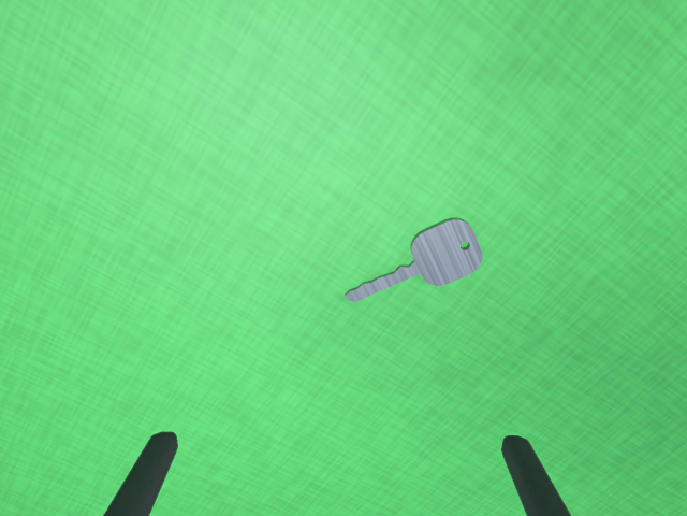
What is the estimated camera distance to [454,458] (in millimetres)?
240

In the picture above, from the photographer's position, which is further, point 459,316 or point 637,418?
point 637,418

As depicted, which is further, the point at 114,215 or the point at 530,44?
the point at 114,215

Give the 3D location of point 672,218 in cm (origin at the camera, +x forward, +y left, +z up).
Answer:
(18.6, -13.4, 1.6)

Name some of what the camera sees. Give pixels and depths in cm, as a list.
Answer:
- key (432,258): 18.9 cm

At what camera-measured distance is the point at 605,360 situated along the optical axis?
21.5 centimetres

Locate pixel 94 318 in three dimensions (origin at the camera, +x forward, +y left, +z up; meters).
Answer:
(0.203, 0.111, -0.027)

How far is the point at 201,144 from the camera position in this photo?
0.173 m

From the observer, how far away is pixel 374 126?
170 mm

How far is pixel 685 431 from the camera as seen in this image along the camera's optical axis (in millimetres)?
233

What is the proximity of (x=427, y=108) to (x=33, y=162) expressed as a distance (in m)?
0.151

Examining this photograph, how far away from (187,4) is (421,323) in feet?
0.503

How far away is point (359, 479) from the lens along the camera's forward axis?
24.6cm

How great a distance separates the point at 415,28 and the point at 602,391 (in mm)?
188

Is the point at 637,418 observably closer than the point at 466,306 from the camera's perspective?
No

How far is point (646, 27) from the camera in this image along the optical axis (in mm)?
157

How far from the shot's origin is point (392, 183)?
179mm

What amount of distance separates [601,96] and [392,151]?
0.078 metres
